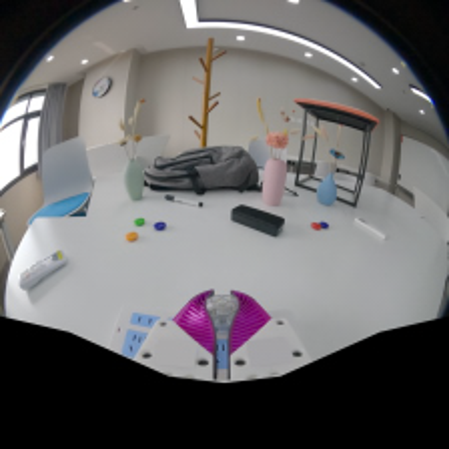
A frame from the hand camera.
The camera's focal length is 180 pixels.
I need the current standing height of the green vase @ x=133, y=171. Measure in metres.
approx. 0.138 meters
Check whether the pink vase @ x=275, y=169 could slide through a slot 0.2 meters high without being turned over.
yes
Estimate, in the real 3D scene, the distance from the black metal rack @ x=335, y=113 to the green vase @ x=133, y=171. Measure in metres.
approx. 0.887 meters
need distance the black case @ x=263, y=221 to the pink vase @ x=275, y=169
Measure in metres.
approx. 0.218 meters
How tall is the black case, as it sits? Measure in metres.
approx. 0.032 meters
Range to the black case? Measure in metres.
approx. 0.404 meters
